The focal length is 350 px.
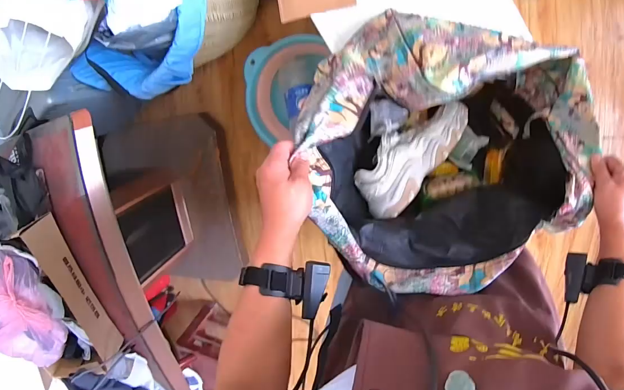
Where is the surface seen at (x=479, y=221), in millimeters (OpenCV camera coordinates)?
(262, 45, 502)

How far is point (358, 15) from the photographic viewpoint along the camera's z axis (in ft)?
2.105

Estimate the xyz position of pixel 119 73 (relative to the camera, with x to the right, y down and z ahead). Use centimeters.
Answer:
(-52.9, -30.8, 78.0)

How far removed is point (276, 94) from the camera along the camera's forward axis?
1038 mm

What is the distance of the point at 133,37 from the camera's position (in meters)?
0.621

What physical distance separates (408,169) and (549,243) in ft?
2.590

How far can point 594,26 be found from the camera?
2.332 ft

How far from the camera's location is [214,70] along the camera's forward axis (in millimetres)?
1119

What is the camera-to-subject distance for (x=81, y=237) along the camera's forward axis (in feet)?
1.951

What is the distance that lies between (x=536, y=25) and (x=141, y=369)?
4.565 ft

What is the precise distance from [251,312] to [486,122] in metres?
0.597

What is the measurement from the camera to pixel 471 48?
0.449 m

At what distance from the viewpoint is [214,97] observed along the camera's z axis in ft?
3.822

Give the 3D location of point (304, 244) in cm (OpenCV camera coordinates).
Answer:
(-3.1, 18.1, 127.8)

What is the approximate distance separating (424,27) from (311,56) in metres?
0.531

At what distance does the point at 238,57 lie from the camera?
1.092 metres

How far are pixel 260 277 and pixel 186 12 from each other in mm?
583

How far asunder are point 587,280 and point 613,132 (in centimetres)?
83.0
